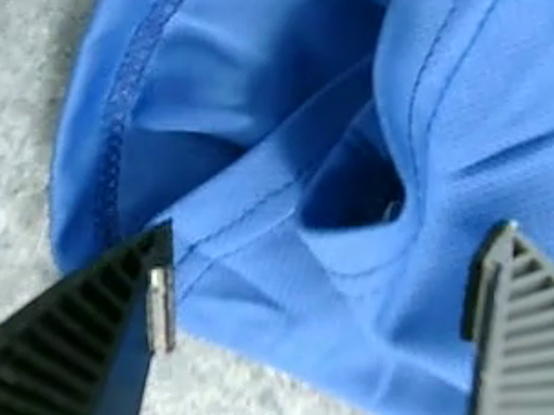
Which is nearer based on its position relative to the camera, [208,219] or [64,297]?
[64,297]

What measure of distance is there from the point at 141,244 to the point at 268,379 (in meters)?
0.08

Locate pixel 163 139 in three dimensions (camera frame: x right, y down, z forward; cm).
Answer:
(-2.2, -1.3, 15.8)

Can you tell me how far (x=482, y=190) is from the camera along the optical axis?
0.510ft

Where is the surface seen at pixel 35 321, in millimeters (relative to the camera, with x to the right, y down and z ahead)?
(-30, 14, 103)

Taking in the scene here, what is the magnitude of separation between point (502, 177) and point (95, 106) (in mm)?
76

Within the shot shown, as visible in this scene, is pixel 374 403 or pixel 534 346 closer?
pixel 534 346

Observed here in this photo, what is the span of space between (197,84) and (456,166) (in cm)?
5.0

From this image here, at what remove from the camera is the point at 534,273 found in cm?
11.7

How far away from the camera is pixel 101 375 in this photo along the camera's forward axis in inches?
3.95

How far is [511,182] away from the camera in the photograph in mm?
155

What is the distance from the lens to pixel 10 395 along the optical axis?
9.3cm

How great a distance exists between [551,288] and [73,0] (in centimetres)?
9.7

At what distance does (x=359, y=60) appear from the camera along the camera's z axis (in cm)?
15.4

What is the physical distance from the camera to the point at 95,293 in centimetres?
11.4

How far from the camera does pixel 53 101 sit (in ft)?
0.53

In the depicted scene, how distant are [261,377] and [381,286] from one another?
0.155 ft

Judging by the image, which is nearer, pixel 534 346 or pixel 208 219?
pixel 534 346

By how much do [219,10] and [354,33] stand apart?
25 millimetres

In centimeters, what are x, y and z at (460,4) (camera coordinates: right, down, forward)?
(3.1, -3.4, 13.9)

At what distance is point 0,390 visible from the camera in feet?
0.30
